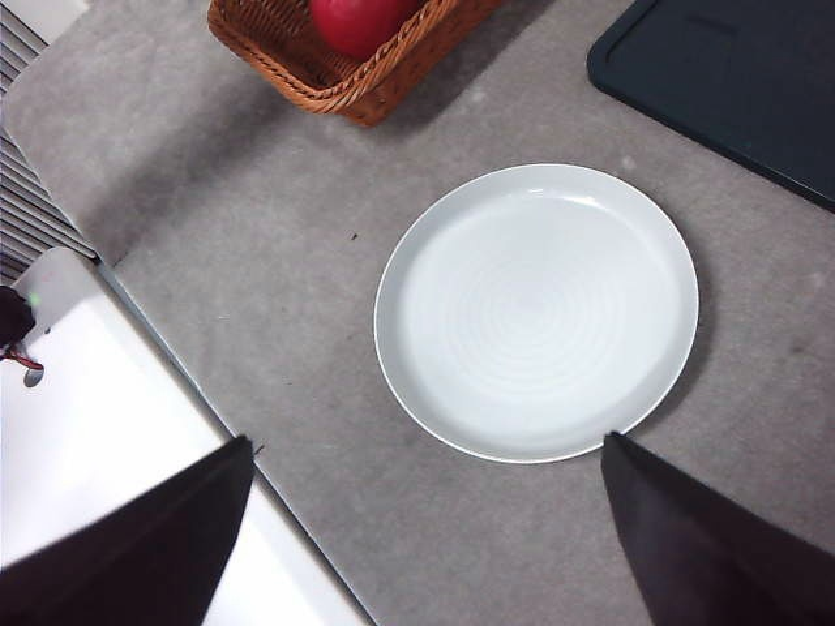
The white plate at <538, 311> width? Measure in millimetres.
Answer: Around 184 mm across.
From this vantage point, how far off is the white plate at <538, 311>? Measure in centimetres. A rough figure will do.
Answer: About 35 cm from the camera.
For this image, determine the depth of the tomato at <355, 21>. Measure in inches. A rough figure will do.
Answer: It's roughly 16 in from the lens.
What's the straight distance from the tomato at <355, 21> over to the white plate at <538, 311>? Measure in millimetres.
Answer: Approximately 246 mm.
